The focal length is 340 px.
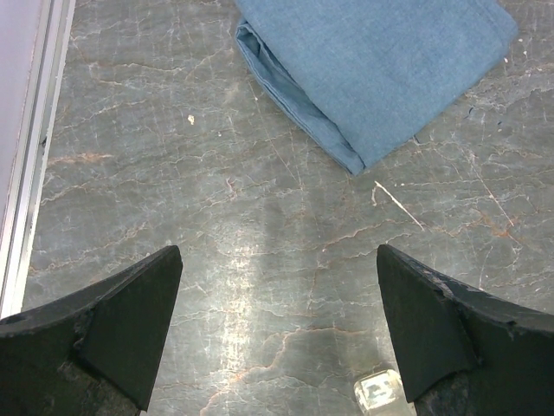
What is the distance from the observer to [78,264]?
1.138 ft

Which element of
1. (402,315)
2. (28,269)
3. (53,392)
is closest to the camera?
(53,392)

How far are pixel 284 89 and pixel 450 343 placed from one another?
288 mm

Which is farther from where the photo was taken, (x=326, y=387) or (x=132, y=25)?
(x=132, y=25)

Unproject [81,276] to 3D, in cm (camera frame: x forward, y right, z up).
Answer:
(34.6, -20.7, -7.1)

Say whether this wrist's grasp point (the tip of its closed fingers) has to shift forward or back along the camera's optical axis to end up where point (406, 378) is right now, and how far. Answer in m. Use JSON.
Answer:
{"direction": "back", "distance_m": 0.035}

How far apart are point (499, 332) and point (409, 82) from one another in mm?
301

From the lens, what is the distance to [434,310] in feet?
0.30

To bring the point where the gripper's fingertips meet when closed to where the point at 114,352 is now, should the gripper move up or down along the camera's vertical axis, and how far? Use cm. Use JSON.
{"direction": "down", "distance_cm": 2.0}

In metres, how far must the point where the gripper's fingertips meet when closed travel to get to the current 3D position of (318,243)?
0.20

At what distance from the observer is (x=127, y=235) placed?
34.7 cm

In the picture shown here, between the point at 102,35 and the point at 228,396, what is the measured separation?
402mm

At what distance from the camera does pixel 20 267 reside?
1.162 feet

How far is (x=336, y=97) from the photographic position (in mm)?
316

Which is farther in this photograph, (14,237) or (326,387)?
(14,237)

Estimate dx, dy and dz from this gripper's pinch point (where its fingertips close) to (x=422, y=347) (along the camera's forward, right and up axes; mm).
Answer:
(-48, 45, -23)

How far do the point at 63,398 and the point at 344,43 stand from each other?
33.6cm

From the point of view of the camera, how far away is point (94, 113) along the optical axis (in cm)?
35.9

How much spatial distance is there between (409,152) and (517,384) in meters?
0.31

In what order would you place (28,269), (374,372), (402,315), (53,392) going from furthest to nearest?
(28,269) > (374,372) > (402,315) > (53,392)

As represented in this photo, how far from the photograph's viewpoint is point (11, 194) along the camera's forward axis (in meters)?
0.38

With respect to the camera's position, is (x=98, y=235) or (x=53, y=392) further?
(x=98, y=235)

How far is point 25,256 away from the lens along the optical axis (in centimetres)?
35.4

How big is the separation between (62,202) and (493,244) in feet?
1.46

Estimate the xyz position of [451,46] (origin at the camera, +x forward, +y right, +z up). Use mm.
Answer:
(319, 161, 154)

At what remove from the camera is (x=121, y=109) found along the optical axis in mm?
358

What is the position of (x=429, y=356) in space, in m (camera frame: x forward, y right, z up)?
(0.096, 0.042, -0.043)
